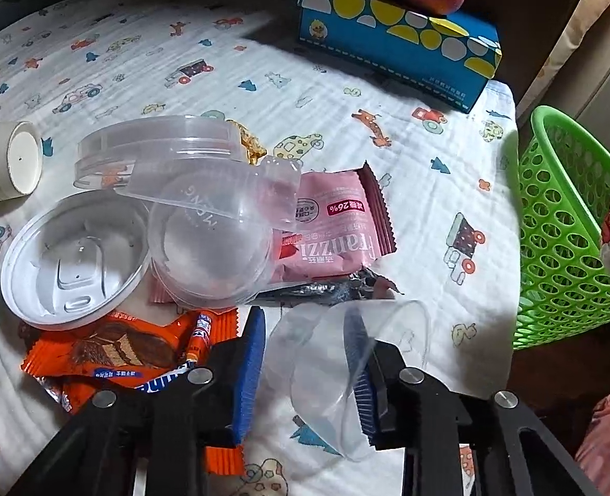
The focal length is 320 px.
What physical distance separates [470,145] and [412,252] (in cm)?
15.5

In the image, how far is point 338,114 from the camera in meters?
0.261

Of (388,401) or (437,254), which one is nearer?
(388,401)

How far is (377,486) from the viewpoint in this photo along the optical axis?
0.121m

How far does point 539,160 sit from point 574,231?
0.083 m

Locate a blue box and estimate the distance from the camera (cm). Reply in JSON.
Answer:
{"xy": [397, 42], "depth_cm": 27.1}

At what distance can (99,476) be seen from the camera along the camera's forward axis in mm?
42

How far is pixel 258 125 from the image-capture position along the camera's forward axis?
23.8cm

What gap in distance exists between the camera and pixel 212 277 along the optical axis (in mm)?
145

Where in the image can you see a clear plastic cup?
[350,367]

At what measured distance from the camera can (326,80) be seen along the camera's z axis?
289mm

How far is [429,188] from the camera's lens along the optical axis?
0.228 metres

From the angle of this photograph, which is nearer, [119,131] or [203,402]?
[203,402]

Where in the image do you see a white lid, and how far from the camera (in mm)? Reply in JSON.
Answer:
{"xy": [73, 262], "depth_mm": 142}

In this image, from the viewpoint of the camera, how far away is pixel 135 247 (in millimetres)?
154

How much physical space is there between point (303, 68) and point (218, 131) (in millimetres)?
210

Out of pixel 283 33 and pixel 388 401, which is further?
pixel 283 33

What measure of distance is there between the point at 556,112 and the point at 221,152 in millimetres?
392

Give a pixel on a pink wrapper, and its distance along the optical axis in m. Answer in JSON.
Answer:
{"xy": [334, 225], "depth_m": 0.173}

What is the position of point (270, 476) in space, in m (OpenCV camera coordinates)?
(-0.015, 0.106, 0.121)

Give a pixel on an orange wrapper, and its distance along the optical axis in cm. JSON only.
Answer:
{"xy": [115, 356], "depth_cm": 11.6}

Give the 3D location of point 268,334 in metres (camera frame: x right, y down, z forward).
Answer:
(-0.018, 0.044, 0.158)
